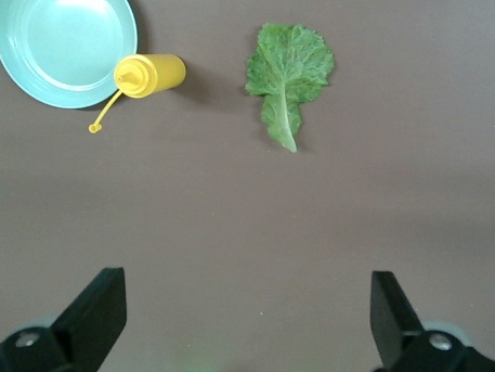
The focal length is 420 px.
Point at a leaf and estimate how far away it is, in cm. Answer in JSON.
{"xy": [290, 65], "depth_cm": 57.2}
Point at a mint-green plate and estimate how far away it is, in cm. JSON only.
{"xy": [64, 22], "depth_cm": 57.9}
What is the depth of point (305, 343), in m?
0.665
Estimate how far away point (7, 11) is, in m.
0.566
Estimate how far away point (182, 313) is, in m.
0.663
